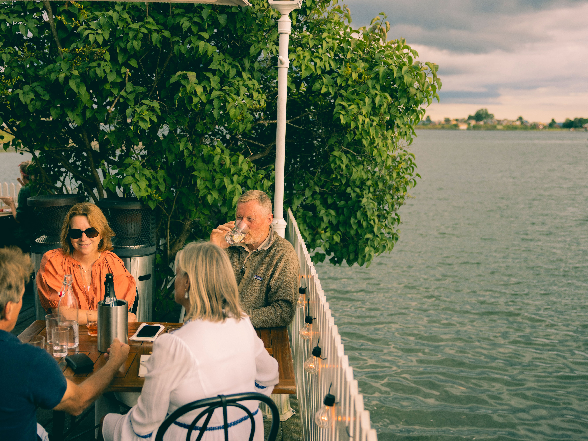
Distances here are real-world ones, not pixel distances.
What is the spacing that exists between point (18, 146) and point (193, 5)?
2.29 m

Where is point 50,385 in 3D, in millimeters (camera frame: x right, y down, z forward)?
(-915, 623, 1847)

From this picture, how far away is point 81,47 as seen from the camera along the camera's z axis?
4369 mm

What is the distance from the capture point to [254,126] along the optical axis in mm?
6088

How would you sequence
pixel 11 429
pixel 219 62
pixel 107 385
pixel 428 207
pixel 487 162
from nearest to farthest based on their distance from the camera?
1. pixel 11 429
2. pixel 107 385
3. pixel 219 62
4. pixel 428 207
5. pixel 487 162

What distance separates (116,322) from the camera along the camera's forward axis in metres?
2.61

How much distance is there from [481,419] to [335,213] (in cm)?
367

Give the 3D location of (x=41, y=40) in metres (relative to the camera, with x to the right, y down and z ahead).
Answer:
(-2.56, -1.82, 4.98)

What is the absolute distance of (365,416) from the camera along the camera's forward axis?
163 centimetres

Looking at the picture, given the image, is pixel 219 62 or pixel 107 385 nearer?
pixel 107 385

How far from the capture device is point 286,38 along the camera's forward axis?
4.52 m

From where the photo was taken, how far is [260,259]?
3470mm

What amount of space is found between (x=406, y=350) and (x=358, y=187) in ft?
14.3

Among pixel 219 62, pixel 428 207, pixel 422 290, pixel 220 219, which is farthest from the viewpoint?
pixel 428 207

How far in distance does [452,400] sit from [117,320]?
6.20 metres

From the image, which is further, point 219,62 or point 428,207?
point 428,207

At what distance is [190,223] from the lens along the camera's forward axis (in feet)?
18.6

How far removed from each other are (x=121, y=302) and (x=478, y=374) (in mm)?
7335

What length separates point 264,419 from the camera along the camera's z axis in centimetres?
375

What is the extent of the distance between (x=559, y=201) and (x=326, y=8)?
34.8 m

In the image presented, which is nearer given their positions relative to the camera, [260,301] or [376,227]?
[260,301]

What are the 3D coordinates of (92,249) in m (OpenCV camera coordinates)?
(-1.41, 0.20, 3.43)

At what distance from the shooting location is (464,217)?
2668 centimetres
